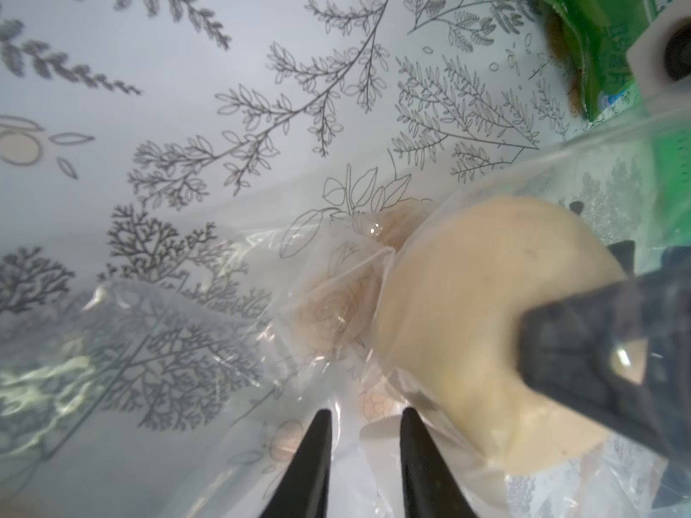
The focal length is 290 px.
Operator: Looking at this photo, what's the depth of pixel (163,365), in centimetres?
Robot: 8.4 centimetres.
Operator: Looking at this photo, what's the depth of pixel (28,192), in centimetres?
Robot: 7.1 centimetres.
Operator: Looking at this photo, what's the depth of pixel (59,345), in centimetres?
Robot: 7.4 centimetres.
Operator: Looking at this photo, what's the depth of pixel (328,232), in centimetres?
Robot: 10.6 centimetres.
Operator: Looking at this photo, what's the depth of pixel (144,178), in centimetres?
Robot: 8.1 centimetres.
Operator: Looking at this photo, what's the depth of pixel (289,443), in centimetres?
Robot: 10.1 centimetres.
